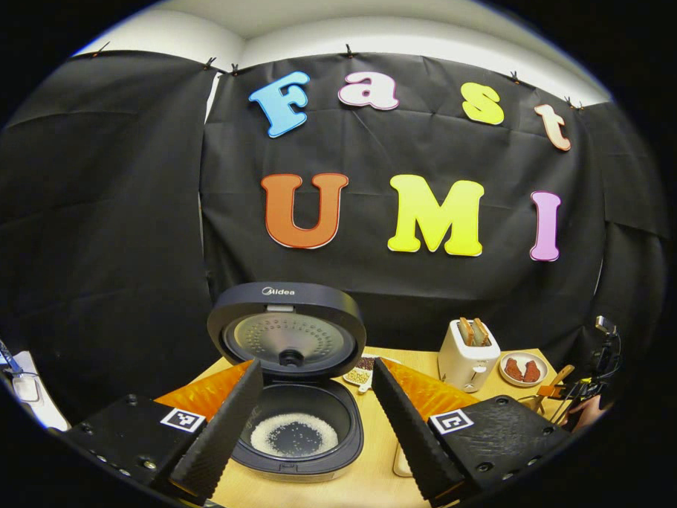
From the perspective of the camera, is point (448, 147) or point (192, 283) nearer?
point (448, 147)

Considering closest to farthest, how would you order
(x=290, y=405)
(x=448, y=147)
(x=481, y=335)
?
1. (x=290, y=405)
2. (x=481, y=335)
3. (x=448, y=147)

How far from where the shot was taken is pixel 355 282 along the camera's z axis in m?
0.794

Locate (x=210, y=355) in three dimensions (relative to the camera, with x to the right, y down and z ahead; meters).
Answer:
(-0.570, 0.514, 0.863)

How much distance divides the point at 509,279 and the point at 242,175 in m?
1.084

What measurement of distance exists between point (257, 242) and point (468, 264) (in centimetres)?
75.8

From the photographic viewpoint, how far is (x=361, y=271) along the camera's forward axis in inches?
31.33

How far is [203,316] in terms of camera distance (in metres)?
0.849

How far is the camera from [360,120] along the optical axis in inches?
28.45

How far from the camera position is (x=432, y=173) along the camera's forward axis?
707 mm

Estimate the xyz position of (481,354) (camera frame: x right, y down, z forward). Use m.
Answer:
(0.331, 0.254, 0.423)

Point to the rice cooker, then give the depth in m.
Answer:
[299, 437], 0.287 m

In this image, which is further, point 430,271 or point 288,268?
point 288,268

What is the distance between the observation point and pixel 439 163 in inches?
27.21

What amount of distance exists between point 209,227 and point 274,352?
723 mm

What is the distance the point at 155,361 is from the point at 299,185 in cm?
93.8

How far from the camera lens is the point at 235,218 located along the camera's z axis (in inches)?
32.78

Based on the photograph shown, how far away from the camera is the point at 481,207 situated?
686 millimetres
